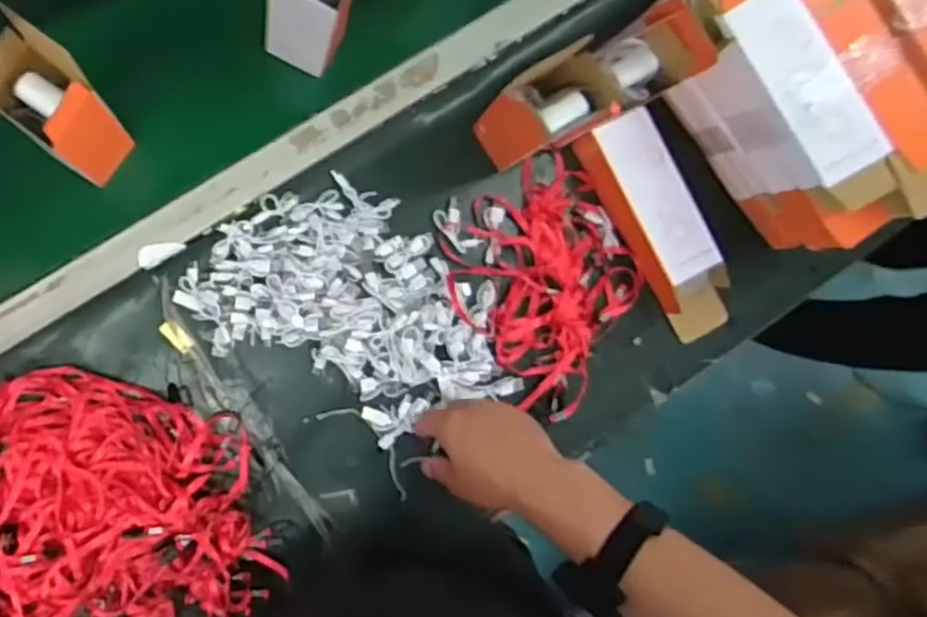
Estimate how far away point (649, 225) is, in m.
0.715
